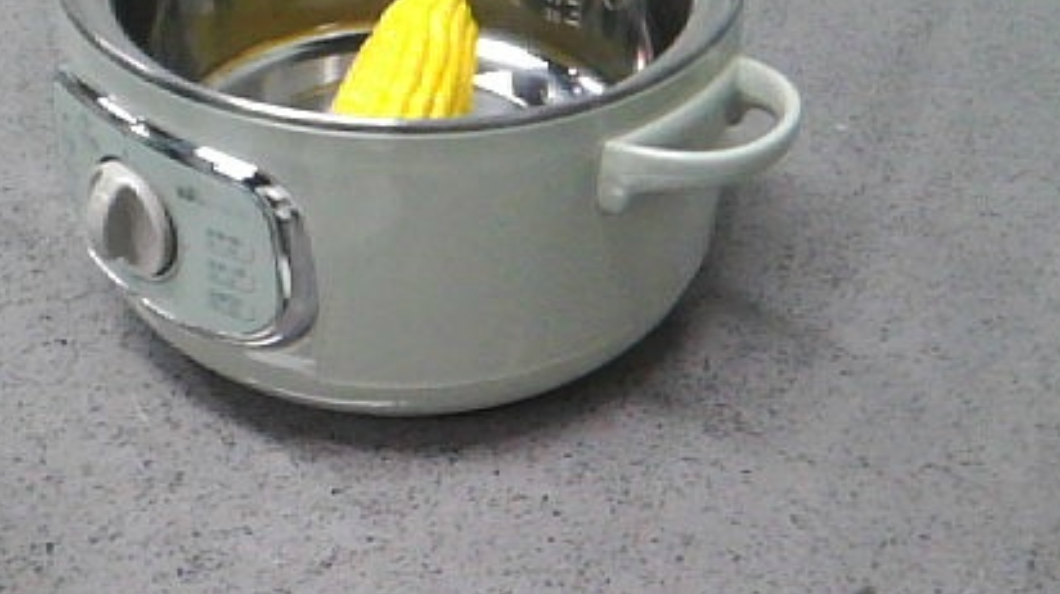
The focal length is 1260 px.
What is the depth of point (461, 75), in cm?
47.9
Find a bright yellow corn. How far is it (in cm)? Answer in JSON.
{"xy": [418, 60], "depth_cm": 47.8}
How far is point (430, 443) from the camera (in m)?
0.46
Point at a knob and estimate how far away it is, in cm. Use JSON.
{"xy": [132, 230], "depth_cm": 40.5}
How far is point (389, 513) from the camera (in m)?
0.43
